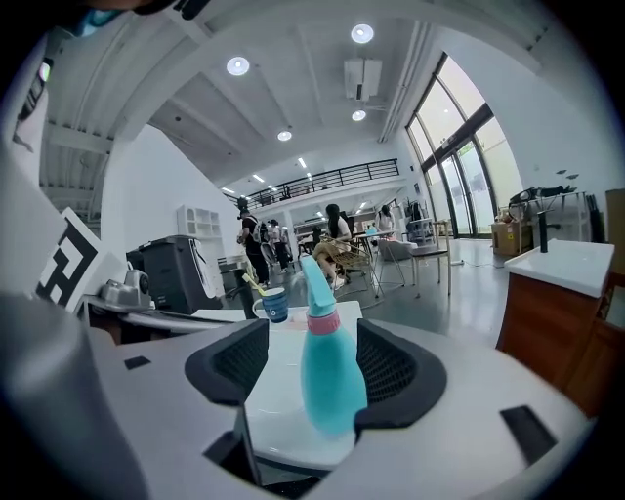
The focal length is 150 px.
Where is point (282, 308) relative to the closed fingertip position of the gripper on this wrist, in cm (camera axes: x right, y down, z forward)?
(-7.6, 12.2, 30.0)

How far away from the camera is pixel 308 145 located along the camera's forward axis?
4.99 m

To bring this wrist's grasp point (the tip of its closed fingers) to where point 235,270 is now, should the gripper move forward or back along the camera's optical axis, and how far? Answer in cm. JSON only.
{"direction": "forward", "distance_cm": 32.5}

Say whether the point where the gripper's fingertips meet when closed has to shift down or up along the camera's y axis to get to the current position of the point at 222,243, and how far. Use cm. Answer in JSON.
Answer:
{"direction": "up", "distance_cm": 15.3}

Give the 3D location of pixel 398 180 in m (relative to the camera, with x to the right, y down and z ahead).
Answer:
(3.322, -2.571, 4.833)

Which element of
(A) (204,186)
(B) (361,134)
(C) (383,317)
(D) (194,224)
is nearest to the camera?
(C) (383,317)

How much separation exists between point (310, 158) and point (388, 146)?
3.19m

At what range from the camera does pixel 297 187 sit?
583.1 centimetres

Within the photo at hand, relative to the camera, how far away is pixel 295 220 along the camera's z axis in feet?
19.44

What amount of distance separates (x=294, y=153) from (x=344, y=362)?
6.27 meters

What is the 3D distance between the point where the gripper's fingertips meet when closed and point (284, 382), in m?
0.18

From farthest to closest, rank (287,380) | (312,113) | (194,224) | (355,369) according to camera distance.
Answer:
(312,113) → (194,224) → (287,380) → (355,369)

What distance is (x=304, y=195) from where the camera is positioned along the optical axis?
5.71 m

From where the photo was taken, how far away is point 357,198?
5.47 meters

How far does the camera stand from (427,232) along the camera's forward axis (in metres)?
3.57

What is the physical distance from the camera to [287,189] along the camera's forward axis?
5.85 meters

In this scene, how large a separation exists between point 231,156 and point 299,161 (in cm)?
277.0

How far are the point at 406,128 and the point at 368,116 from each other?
1.48 meters

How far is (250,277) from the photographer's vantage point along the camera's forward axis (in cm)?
42.7

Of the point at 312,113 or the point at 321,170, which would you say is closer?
the point at 312,113

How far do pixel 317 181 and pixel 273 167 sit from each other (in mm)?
1895

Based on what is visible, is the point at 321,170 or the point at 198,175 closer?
the point at 198,175

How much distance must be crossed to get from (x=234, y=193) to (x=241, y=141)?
2.36 m

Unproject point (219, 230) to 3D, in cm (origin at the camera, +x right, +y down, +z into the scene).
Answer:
(-218.9, -40.3, 317.2)

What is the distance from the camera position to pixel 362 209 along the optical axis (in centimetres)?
563.3

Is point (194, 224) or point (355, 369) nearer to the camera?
point (355, 369)

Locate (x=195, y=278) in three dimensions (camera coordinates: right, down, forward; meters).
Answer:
(-1.270, 0.341, 1.366)
